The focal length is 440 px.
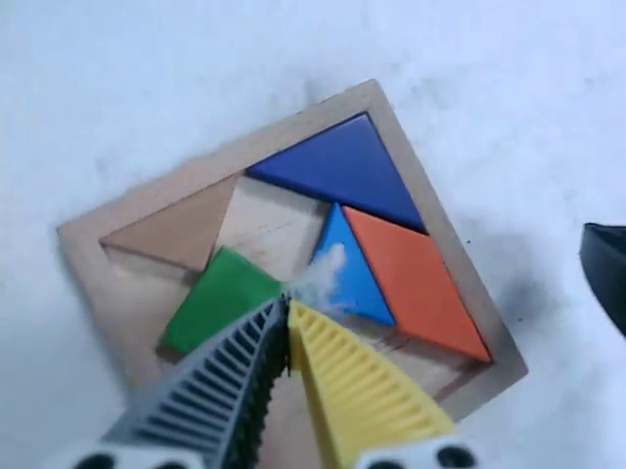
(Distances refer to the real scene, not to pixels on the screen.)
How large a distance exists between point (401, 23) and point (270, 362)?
0.474 feet

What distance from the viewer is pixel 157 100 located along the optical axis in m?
0.162

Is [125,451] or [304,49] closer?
[125,451]

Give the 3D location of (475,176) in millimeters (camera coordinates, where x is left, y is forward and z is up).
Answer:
(-64, 175, 23)

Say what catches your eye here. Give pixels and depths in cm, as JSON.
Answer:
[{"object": "green square", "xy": [220, 298], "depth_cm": 14.9}, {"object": "dark blue triangle", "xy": [337, 166], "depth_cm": 15.7}, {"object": "tan triangle", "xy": [181, 230], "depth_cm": 15.2}, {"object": "wooden tray", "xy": [220, 164], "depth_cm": 15.2}]

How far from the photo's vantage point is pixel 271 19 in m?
0.172

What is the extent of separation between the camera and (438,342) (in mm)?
154

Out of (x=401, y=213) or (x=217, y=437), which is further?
(x=401, y=213)

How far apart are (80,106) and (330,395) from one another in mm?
135

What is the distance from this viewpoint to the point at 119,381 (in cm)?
14.7

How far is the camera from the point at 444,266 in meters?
0.158

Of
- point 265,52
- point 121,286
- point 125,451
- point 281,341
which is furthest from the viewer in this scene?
point 265,52

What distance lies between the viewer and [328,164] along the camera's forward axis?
157 millimetres

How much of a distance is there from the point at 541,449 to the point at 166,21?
211mm

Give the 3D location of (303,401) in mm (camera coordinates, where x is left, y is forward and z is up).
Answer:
(3, 152, -57)

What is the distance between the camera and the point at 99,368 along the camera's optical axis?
14.6cm

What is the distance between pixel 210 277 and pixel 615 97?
7.24 inches

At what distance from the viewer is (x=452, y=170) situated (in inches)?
6.84
